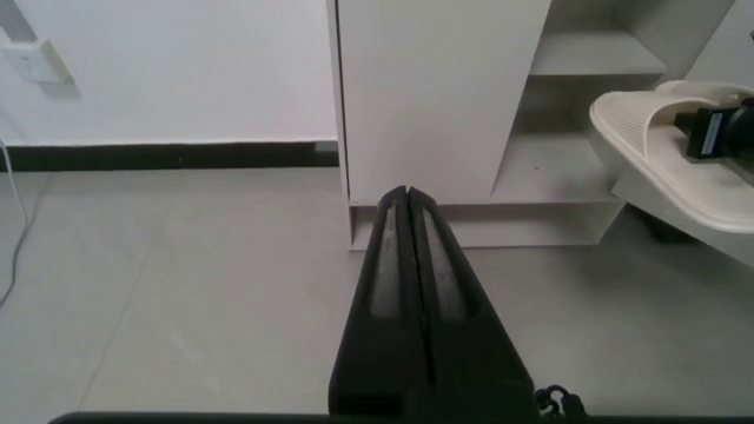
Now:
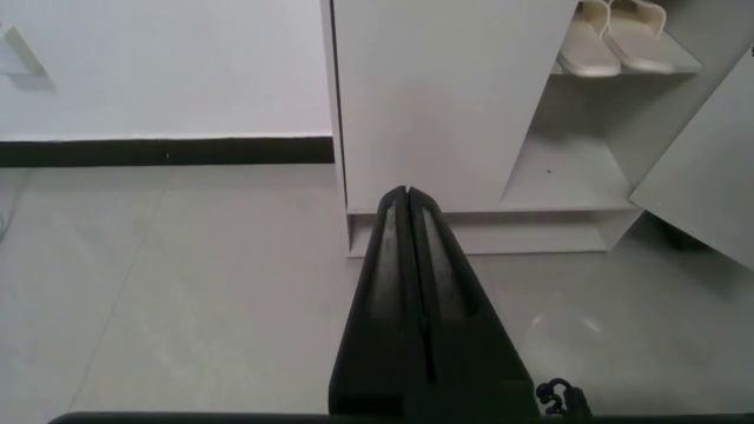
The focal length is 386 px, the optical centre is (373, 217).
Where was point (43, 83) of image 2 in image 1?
[70, 90]
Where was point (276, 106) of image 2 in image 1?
[283, 112]
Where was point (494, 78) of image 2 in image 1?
[479, 76]
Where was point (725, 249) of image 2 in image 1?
[699, 234]
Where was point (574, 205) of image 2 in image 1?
[559, 197]
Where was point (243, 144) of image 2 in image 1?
[251, 148]
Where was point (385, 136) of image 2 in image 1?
[384, 130]
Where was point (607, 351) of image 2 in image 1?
[595, 335]
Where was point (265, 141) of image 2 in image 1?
[272, 146]
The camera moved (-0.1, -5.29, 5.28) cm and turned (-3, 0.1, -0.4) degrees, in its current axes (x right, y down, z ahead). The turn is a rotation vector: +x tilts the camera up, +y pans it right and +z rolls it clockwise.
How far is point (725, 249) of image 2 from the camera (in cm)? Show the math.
Same point in image 1: (699, 234)
Lens distortion: too large to triangulate
Estimated depth ≈ 62.7 cm
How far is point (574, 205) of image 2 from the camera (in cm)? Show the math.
Same point in image 1: (559, 197)
Lens distortion: small
Without the rotation = (559, 197) rotated by (3, -0.1, 0.4) degrees = (559, 178)
Parallax in y = 178 - 205 = -27 px
Pixels from centre = 178 - 217 = -39 px
Depth = (focal length * move down - pixels from centre * move ahead) / parallax = (386 * (-5.29) - (-39) * 5.28) / (-27) = (-2041.94 - (-205.92)) / (-27) = -1836.02 / (-27) = 68.0 cm
